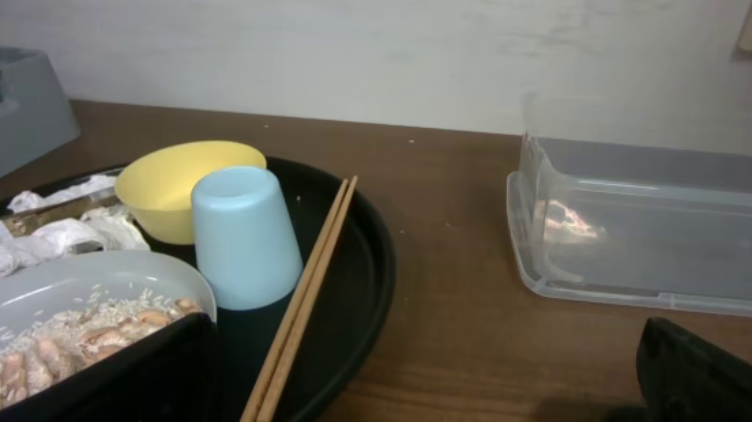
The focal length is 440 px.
I'd like the real length of the blue cup, please. I need it in cm. A rough figure will do. Reply in plain English.
Answer:
It comes to about 10 cm.
Can I get the width of the blue cup? I need it in cm. A rough figure will do. Reply in plain English.
Answer:
I'd estimate 6 cm.
Report the depth value at the round black tray. I need it in cm. A rough figure will do. Reply in plain English.
Answer:
32 cm or so.
I'd like the distance from the camera to the food at x=67, y=342. I need it in cm. A rough figure will do. Reply in plain English.
Answer:
I'd estimate 27 cm.
